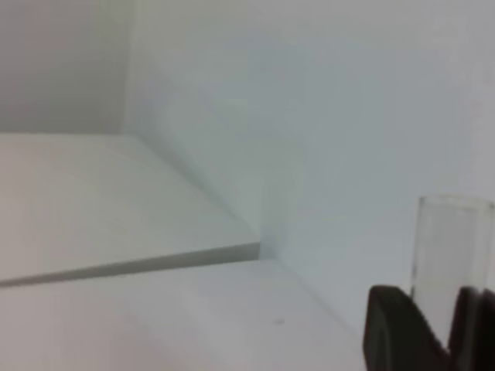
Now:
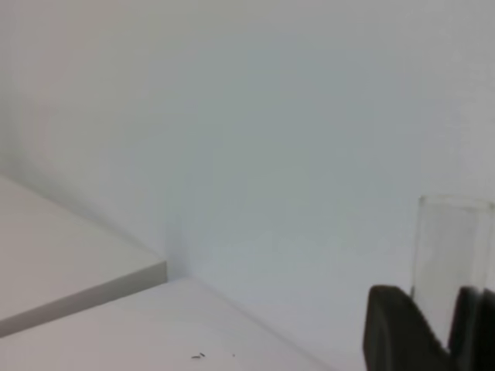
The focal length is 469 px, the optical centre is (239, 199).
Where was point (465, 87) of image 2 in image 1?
out of view
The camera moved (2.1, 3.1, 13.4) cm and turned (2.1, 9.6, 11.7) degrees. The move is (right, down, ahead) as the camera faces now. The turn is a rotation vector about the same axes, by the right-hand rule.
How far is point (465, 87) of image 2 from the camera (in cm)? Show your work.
Match in image 1: out of view, so can't triangulate
Depth ≈ 25.4 cm
